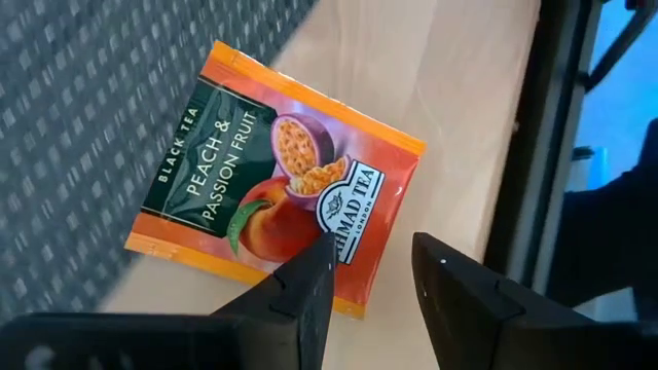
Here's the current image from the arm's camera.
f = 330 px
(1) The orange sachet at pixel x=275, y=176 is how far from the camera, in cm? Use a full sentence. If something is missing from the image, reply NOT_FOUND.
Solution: From the lens, the orange sachet at pixel x=275, y=176 is about 10.7 cm away.
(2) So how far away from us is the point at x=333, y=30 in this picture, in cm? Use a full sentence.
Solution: The point at x=333, y=30 appears at a camera distance of 12.0 cm.
